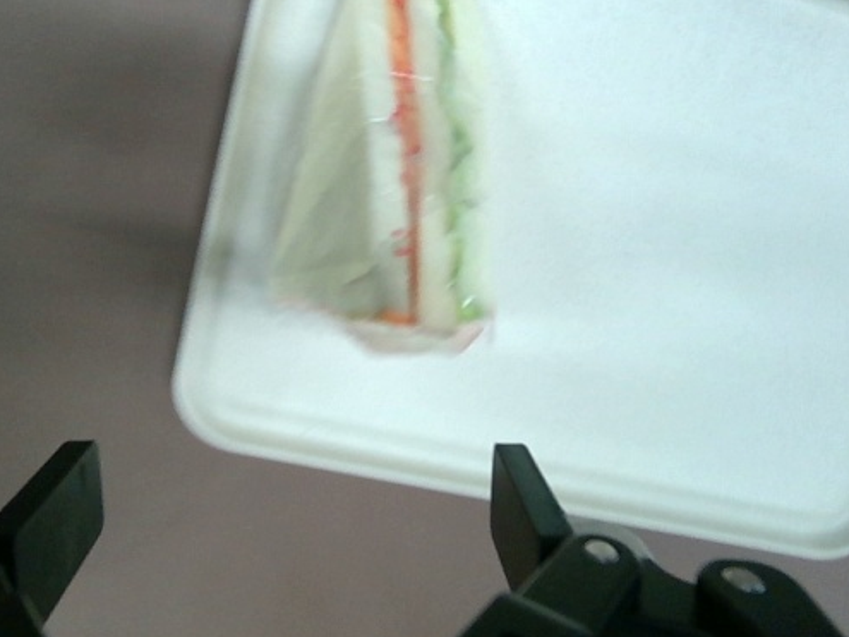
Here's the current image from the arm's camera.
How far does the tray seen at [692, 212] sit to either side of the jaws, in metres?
0.169 right
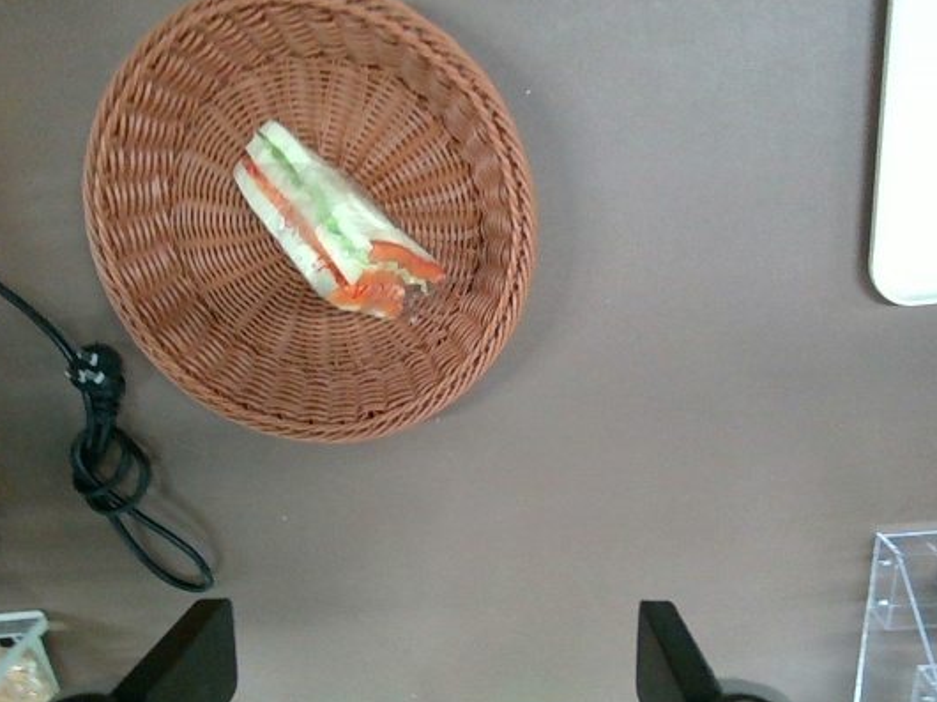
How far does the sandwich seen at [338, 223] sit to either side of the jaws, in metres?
0.075 left
